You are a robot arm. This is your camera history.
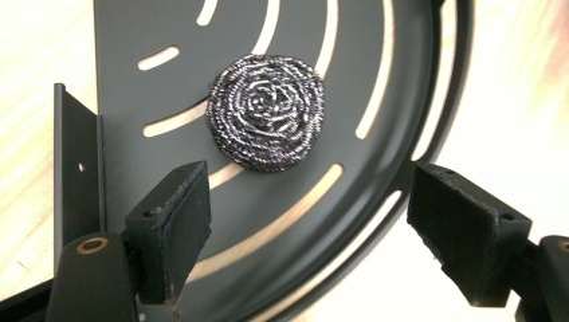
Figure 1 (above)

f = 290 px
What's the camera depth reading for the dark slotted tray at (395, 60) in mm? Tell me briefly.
Looks like 194 mm.
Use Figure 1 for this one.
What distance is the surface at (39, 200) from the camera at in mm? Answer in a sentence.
The surface at (39, 200) sits about 149 mm away.
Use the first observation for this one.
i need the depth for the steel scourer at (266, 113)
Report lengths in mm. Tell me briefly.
Close to 130 mm.
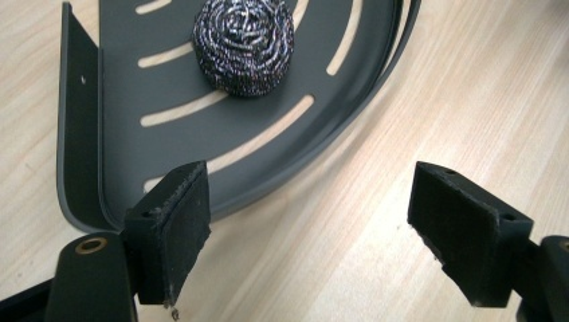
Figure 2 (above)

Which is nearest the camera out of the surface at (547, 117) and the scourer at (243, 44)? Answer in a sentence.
It's the scourer at (243, 44).
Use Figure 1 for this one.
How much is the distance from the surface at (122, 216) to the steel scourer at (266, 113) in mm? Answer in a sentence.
They're about 94 mm apart.
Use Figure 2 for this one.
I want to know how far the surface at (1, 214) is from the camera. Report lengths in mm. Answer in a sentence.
The camera is 154 mm from the surface at (1, 214).
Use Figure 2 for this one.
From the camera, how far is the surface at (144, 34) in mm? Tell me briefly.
About 191 mm from the camera.
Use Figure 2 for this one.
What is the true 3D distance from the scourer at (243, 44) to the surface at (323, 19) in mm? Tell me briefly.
Straight line: 89 mm.
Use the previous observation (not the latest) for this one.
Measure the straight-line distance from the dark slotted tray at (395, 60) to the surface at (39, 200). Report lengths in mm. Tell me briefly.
approx 223 mm
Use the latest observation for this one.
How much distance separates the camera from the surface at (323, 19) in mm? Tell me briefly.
212 mm.
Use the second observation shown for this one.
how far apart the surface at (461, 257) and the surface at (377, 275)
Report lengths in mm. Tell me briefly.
About 102 mm.
